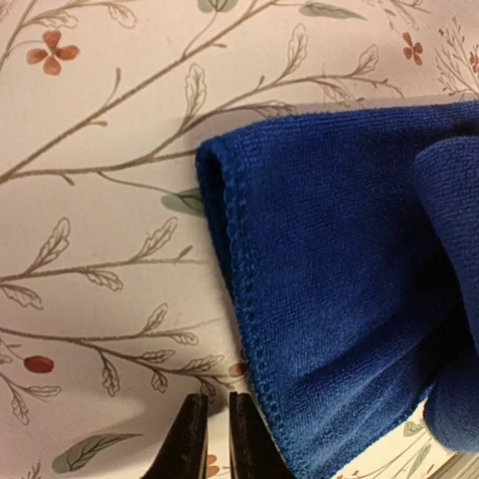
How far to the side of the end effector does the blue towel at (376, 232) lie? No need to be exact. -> right by 5 cm
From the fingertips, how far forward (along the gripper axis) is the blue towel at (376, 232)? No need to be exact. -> approx. 3 cm
